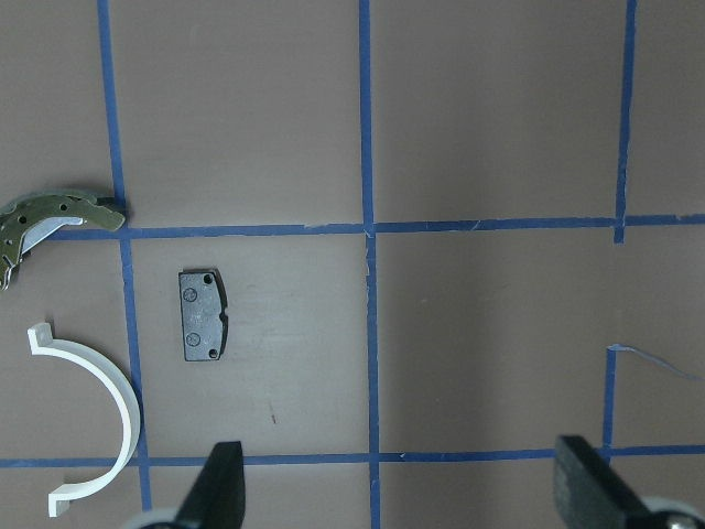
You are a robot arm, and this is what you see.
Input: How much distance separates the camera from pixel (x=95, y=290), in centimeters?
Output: 50.1 cm.
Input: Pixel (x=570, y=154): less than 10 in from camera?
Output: No.
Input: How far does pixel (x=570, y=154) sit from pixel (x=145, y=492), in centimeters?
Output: 54.7 cm.
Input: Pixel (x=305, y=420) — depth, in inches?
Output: 20.5 in.
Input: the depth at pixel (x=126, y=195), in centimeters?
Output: 48.7 cm.
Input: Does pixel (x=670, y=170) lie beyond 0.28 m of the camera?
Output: Yes.
